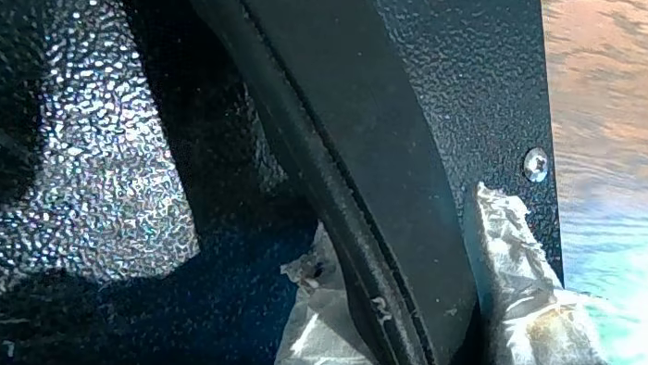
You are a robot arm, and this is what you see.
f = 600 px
Query: Is the point at (647,127) less than 0.2 metres from the camera?
Result: Nope
Query: How far is the point at (638,181) to the point at (647,127)? Give it in m. Round it.
Result: 0.05 metres
Query: I'd like the distance from the camera to the point at (579,169). Give it in m. Round it.
Result: 0.45 metres
